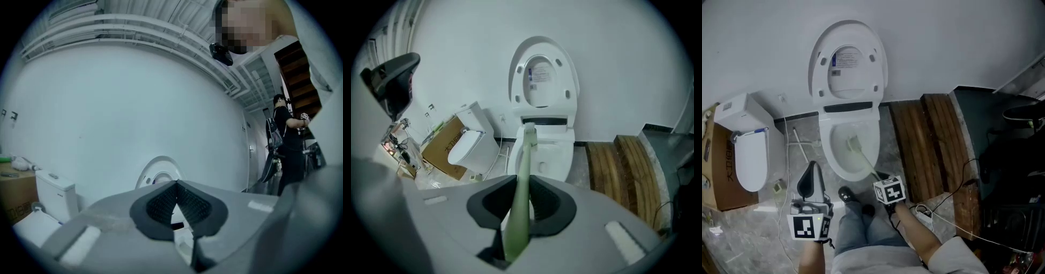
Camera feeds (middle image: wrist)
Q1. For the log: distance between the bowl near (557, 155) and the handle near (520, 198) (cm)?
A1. approx 54.1 cm

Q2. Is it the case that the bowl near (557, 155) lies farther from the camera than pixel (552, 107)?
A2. yes

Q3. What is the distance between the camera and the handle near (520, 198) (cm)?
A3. 8.6 cm.

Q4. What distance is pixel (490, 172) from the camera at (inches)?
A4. Roughly 35.2 in.

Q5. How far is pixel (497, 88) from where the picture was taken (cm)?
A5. Looks like 63.7 cm.

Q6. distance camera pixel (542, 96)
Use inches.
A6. About 19.3 in from the camera.

